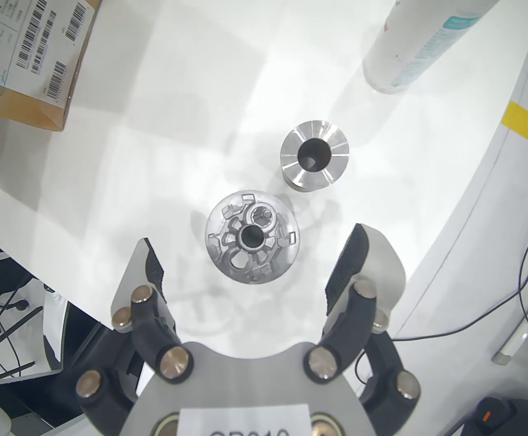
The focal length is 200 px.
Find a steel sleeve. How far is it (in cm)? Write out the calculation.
Pixel: (330, 165)
Endpoints: (280, 160), (349, 151)
Size in pixels = √((349 − 280)² + (160 − 151)²) = 70 px
Actual size ≈ 3.8 cm
Depth = focal length × actual size ÷ size in pixels = 200 × 3.8 ÷ 70 = 10.9 cm
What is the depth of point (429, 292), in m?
0.742
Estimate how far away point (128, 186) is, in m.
0.186
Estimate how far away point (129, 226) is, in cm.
19.2
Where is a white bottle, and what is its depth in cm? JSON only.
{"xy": [413, 46], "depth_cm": 9.1}
